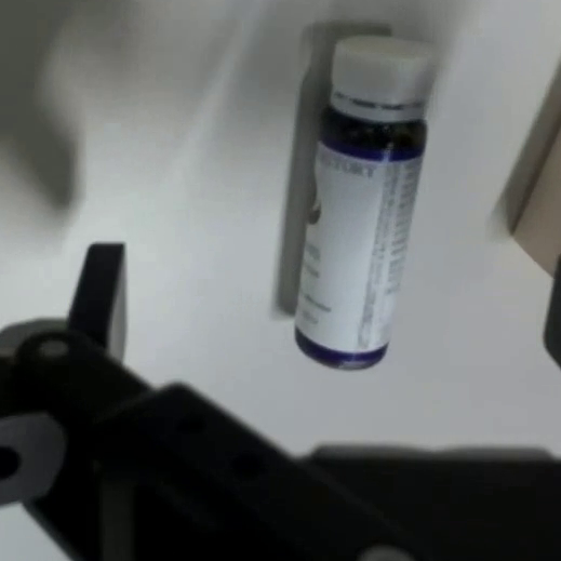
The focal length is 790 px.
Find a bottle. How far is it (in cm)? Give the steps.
Pixel: (370, 147)
Opposite edges: (333, 367), (389, 38)
Size in the image = √((389 − 333)² + (367 − 38)²) = 334 px
Actual size ≈ 8.5 cm
Distance from the camera = focal length × actual size / size in the image = 790 × 8.5 / 334 = 20.1 cm
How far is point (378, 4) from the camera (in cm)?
18.9
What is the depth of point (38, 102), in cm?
17.6
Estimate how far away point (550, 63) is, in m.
0.21
